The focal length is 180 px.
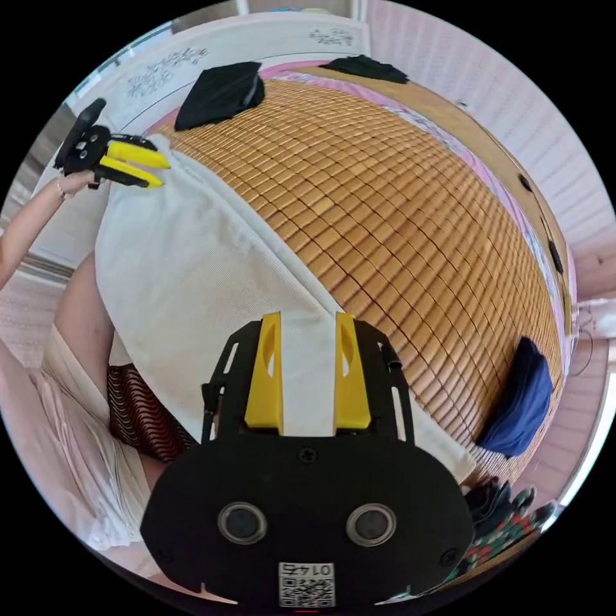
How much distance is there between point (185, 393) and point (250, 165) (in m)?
0.354

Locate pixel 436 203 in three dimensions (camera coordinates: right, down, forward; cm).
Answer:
(20.0, -17.3, 20.7)

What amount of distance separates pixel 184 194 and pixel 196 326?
0.224m

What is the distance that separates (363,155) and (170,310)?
38.8cm

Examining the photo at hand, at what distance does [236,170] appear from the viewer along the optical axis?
22.4cm

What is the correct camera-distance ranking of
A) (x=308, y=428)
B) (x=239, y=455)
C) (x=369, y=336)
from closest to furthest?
(x=239, y=455) → (x=369, y=336) → (x=308, y=428)

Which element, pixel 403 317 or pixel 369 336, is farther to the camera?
pixel 403 317

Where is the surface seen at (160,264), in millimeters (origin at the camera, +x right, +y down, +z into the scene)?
(-216, -71, 200)

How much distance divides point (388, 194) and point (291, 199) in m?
0.146

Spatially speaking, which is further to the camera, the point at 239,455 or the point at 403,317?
the point at 403,317

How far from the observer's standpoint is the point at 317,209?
0.218 meters

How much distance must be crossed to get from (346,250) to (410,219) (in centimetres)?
11.2

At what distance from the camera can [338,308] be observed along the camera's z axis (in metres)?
0.194

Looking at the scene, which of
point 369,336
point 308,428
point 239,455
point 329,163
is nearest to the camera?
point 239,455

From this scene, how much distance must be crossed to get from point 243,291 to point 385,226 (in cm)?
20.1

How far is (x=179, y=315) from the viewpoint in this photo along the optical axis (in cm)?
19.3

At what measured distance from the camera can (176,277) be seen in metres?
0.198

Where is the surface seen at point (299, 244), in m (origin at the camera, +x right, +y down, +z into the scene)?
(-0.013, -0.085, 0.209)

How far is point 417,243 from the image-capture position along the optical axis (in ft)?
0.668

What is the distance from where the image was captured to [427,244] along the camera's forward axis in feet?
0.666

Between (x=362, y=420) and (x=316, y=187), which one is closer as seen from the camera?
(x=362, y=420)

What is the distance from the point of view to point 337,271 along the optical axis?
20.4cm

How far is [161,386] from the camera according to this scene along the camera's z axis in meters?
0.181
